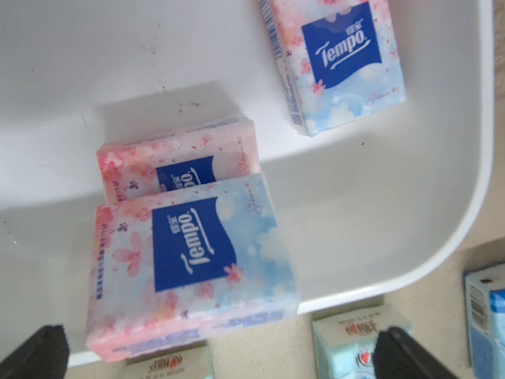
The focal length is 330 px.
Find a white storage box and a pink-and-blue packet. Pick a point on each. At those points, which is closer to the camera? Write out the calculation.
White storage box: pixel (7, 22), depth ≈ 15.5 cm
Pink-and-blue packet: pixel (191, 272), depth ≈ 11.6 cm
Compare the depths: 11.6 < 15.5
Closer to the camera: pink-and-blue packet
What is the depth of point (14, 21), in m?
0.155
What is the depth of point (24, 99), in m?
0.162
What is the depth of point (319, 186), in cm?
18.8
